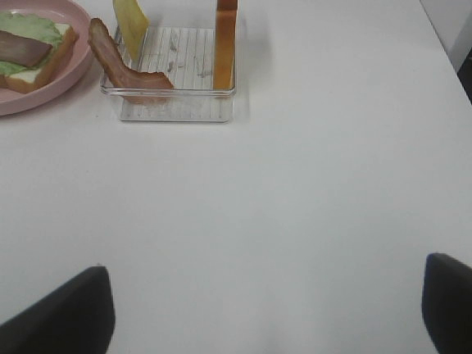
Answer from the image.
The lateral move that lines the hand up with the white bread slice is 24 centimetres left.
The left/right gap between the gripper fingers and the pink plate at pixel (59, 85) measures 20 centimetres left.
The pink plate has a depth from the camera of 43 centimetres.
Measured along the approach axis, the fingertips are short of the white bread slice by 35 centimetres.
